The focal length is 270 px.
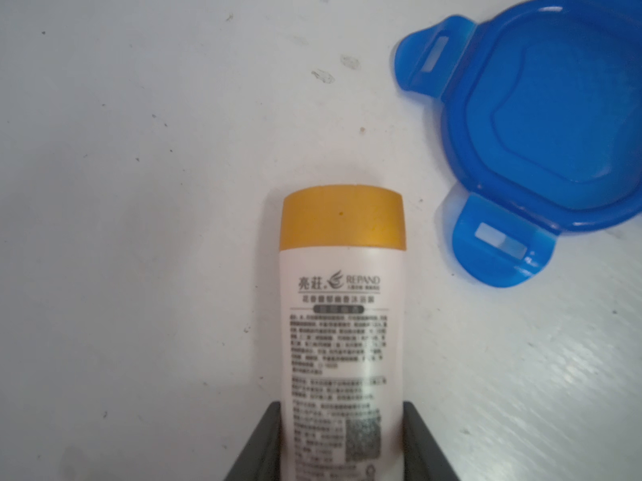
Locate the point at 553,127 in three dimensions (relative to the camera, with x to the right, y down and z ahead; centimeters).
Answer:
(7.8, -3.6, 9.0)

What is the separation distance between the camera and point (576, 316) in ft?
0.279

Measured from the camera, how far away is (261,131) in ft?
0.373

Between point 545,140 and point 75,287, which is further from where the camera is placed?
point 75,287

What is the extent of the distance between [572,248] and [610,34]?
0.068 m

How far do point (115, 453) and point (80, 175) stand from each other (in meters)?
0.106

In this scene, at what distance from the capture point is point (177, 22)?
5.07 inches

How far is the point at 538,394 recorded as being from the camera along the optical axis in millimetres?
83

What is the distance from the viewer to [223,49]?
0.123 m

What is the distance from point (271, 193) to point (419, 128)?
0.200ft

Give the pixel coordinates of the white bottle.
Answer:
[340,317]

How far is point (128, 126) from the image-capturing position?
0.123 meters

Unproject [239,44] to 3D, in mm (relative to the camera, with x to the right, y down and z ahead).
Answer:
(-34, -78, 122)

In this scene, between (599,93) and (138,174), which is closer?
(599,93)

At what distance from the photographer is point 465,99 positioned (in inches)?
3.81

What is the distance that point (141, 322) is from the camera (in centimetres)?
10.6

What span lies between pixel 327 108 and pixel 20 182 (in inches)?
5.44

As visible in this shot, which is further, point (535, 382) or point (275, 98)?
point (275, 98)
